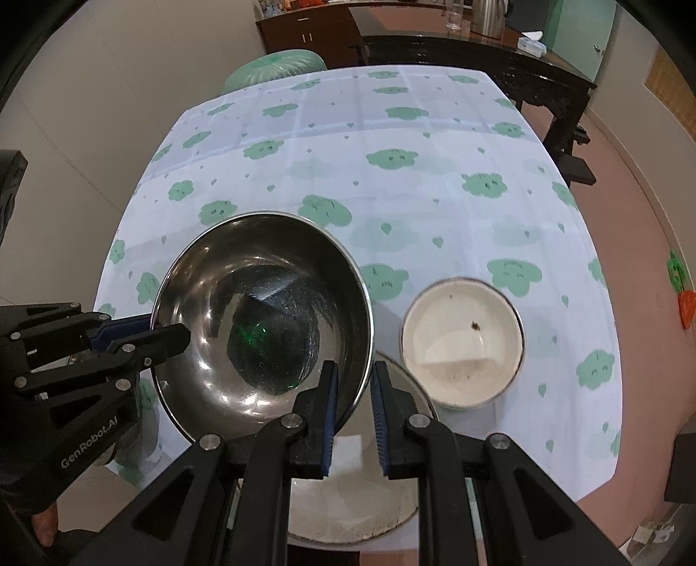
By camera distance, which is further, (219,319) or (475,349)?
(475,349)

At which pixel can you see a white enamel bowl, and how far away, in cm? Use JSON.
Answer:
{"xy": [461, 343], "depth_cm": 23.8}

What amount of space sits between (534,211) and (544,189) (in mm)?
57

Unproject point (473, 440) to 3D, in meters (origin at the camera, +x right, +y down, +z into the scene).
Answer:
(0.038, 0.044, 0.070)

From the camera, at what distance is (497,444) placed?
0.202ft

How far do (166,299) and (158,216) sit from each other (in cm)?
33.4

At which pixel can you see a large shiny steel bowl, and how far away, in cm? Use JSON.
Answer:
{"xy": [261, 313], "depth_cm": 16.2}

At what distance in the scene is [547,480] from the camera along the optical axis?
0.044 meters

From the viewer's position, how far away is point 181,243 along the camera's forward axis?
31.9cm

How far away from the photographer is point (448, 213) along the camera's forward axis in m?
0.285

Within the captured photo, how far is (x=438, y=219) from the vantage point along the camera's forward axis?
0.930ft

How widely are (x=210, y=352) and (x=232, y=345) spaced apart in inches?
0.62

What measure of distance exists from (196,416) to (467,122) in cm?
50.2

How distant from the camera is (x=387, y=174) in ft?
1.026

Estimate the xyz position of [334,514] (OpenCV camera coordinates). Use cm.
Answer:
(-1.6, 20.0, 19.0)

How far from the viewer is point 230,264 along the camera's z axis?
0.500 feet

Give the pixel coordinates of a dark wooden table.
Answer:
(478, 56)

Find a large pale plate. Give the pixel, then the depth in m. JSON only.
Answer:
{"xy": [361, 479], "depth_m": 0.205}

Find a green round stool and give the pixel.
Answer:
(279,65)

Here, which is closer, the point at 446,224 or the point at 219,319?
the point at 219,319

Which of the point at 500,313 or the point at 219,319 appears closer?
the point at 219,319

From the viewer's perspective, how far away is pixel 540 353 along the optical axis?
222 mm
